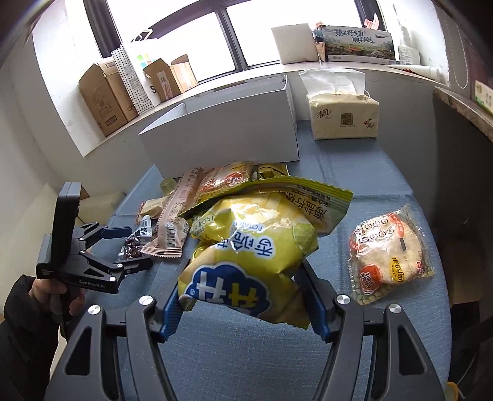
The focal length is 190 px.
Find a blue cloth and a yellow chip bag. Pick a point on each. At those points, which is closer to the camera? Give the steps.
Blue cloth: at (225, 354), depth ≈ 13.4 cm
Yellow chip bag: at (262, 237), depth ≈ 7.6 cm
Comparison: 7.6 < 13.4
Closer to the camera: yellow chip bag
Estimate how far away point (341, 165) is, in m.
0.257
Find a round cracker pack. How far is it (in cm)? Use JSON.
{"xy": [387, 247], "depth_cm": 13.3}
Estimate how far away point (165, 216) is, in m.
0.251
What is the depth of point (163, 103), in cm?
67.2
